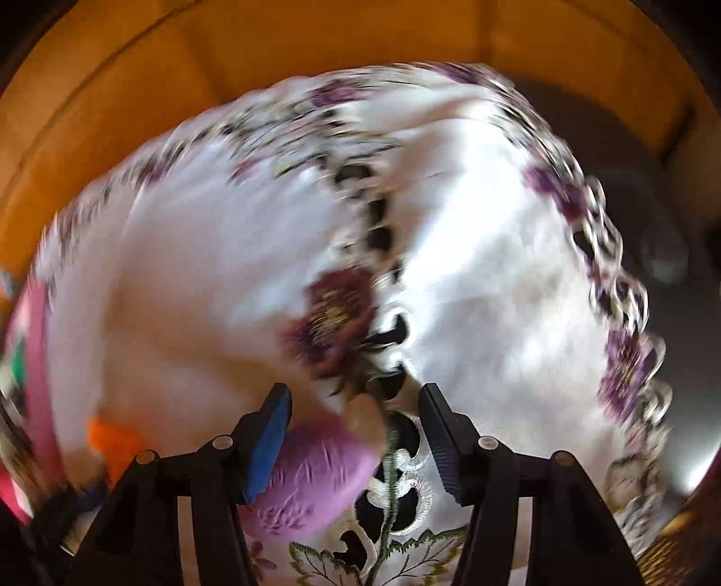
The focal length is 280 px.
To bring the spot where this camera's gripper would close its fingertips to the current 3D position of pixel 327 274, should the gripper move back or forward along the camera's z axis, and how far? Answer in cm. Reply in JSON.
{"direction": "forward", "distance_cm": 1.9}

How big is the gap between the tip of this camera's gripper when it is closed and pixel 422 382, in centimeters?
3.2

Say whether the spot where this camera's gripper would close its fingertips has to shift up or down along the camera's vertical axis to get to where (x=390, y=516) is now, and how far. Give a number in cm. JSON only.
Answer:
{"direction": "down", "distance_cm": 5.6}

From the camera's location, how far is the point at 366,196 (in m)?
0.161

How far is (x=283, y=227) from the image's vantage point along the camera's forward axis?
6.42 inches

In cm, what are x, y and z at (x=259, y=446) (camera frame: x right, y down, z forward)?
(-2.9, 4.0, 7.4)

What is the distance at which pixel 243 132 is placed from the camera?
0.675ft

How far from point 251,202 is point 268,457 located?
0.540 ft

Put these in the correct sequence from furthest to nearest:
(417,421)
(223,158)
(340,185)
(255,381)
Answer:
(223,158) > (340,185) > (255,381) > (417,421)

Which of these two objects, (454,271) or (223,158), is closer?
(454,271)

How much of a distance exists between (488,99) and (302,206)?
0.213m

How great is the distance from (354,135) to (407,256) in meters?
0.117

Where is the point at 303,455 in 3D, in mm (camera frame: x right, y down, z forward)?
(-20, 54, 96)

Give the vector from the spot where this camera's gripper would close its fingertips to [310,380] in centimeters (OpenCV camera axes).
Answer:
(-2.2, -0.5, 0.1)

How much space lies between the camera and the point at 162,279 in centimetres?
16.7

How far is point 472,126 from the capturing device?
17.2 centimetres

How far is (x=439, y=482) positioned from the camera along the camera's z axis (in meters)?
0.105

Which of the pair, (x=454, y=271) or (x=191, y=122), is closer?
(x=454, y=271)

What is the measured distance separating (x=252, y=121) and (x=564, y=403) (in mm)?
330

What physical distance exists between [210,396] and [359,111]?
24.3 centimetres

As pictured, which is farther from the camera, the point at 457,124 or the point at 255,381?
the point at 457,124

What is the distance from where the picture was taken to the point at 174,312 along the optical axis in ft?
0.511

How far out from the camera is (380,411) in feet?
0.390

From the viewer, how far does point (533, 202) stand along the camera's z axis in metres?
0.144

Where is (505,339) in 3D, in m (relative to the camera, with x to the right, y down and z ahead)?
(0.074, 0.012, 0.123)

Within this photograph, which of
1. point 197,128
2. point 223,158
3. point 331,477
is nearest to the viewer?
point 331,477

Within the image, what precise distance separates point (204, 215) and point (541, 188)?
248mm
